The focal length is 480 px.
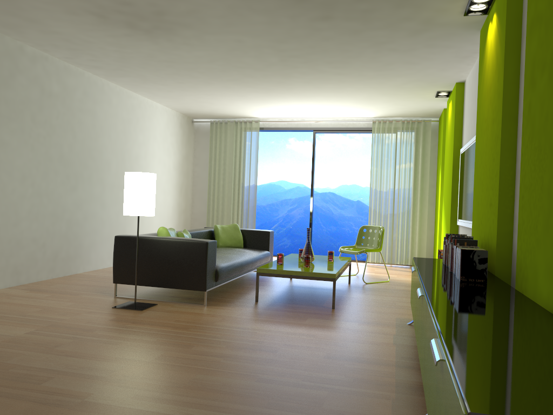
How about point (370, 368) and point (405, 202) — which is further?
point (405, 202)

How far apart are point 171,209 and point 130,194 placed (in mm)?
4466

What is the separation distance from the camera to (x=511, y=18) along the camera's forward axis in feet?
10.6

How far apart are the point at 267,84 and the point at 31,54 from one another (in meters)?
2.87

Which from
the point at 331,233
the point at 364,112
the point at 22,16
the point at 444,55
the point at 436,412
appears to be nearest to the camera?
the point at 436,412

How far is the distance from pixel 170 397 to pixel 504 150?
8.57 feet

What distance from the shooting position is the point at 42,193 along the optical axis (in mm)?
5562

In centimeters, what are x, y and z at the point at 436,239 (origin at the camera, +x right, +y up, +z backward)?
(266, -52, -796)

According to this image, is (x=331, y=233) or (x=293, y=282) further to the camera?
(x=331, y=233)

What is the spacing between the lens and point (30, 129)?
5.34m

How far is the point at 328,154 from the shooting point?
1514cm

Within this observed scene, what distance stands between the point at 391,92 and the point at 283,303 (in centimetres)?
353

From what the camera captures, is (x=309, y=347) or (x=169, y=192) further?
(x=169, y=192)

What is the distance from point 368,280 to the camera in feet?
21.8

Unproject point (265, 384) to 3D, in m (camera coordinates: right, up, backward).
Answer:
(-0.06, -0.98, -2.66)

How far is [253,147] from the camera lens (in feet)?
30.1

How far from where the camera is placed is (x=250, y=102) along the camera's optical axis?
7.74m

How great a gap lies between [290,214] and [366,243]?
841cm

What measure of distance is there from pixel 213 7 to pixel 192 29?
61 centimetres

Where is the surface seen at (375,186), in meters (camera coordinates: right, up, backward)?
(1.77, 0.37, -8.61)

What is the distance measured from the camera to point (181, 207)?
9.17m

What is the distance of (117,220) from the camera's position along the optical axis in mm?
7071

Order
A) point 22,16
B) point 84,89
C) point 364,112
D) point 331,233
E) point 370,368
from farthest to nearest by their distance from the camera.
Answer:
point 331,233 > point 364,112 > point 84,89 > point 22,16 > point 370,368
